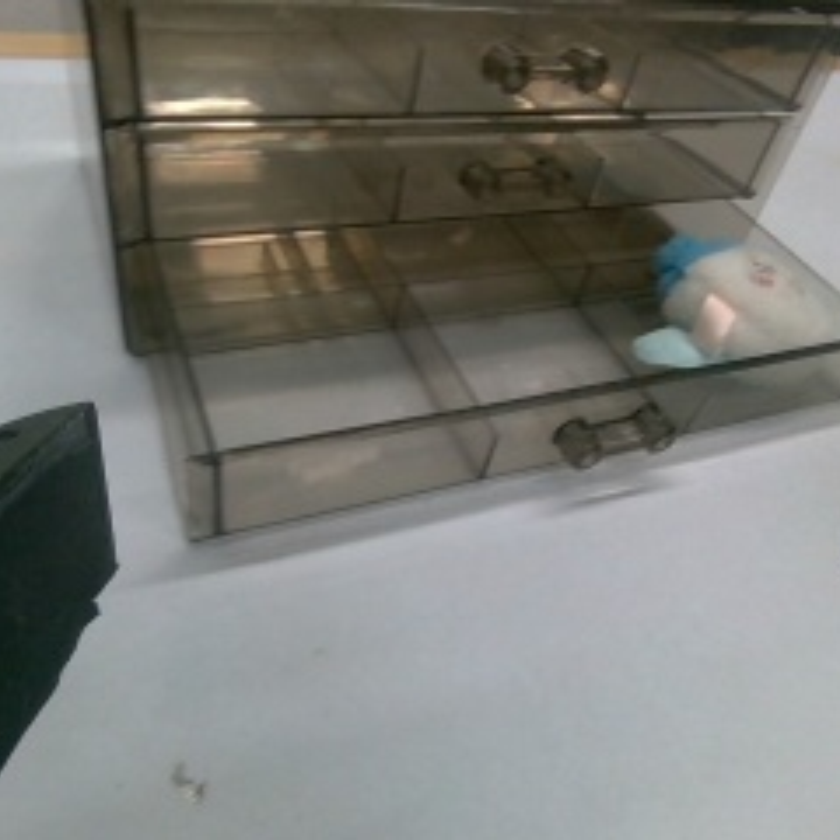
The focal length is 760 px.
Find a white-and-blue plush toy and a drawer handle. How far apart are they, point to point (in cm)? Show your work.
White-and-blue plush toy: pixel (740, 309), depth ≈ 22.5 cm
Drawer handle: pixel (642, 428), depth ≈ 21.4 cm
Gap across the image ≈ 4.8 cm
Depth gap = 22.5 - 21.4 = 1.1 cm
Distance = √(gap across the image² + depth gap²) = √(4.8² + 1.1²) = 4.9 cm
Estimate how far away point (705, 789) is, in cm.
15.4
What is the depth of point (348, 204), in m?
0.223
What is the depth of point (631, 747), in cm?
15.9
